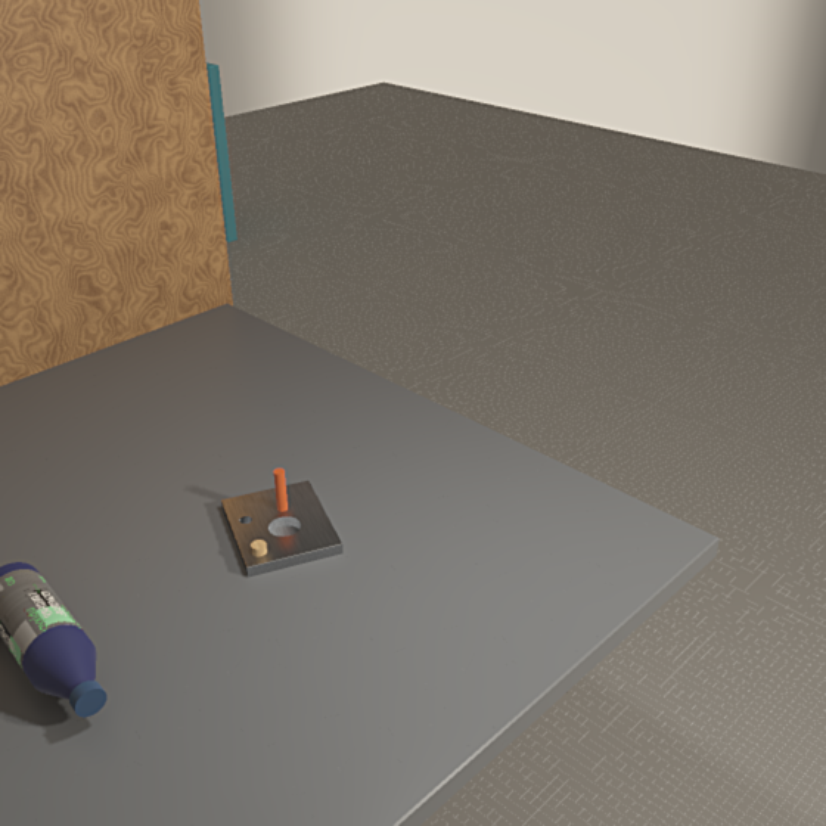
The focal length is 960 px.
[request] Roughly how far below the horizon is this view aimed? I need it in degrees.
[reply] 31 degrees
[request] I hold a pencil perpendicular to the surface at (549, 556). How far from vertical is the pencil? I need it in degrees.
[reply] 0 degrees
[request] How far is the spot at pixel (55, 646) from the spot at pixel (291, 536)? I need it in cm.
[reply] 29.6 cm
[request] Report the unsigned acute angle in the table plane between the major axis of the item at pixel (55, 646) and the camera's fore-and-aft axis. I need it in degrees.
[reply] 40 degrees
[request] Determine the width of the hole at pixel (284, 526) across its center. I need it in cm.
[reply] 3.7 cm
